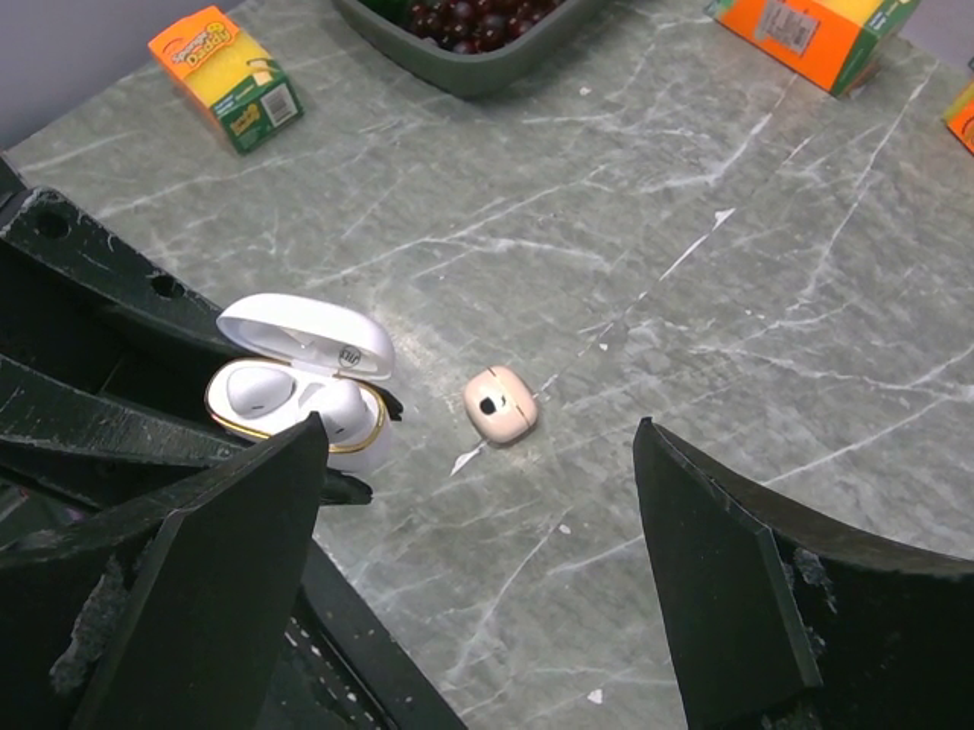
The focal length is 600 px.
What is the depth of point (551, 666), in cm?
39.1
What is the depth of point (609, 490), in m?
0.431
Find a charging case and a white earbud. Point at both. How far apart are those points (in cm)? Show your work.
Charging case: at (312, 341), depth ≈ 16.8 cm
White earbud: at (259, 391), depth ≈ 16.9 cm
Gap across the image ≈ 2.1 cm
Depth gap = 16.9 − 16.8 = 0.1 cm
Total distance = √(gap across the image² + depth gap²) = √(2.1² + 0.1²) = 2.1 cm
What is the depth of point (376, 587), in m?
0.410
